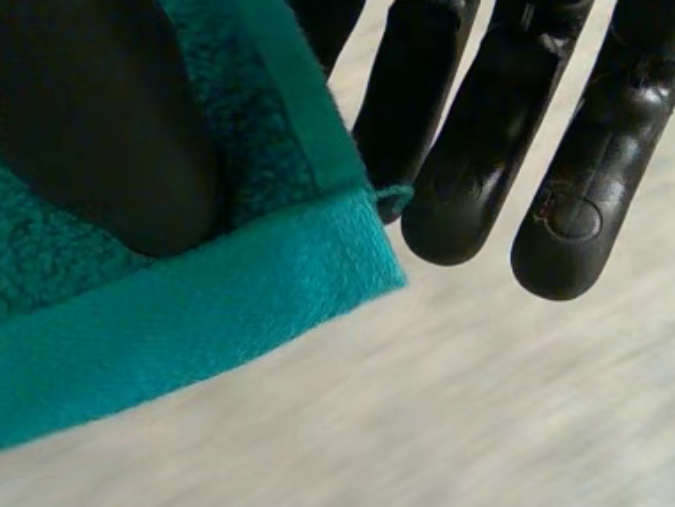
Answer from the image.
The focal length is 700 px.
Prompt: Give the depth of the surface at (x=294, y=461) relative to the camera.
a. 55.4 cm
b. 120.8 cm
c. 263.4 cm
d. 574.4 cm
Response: a.

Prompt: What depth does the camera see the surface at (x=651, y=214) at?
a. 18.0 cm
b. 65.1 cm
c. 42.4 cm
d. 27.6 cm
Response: b.

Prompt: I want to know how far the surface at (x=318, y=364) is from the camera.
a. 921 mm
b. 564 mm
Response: b.

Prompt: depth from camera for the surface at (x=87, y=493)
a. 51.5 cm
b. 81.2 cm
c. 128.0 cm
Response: a.

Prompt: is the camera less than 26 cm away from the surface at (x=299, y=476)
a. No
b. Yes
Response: a.

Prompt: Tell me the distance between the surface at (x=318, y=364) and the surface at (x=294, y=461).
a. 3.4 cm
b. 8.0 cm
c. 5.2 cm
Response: b.

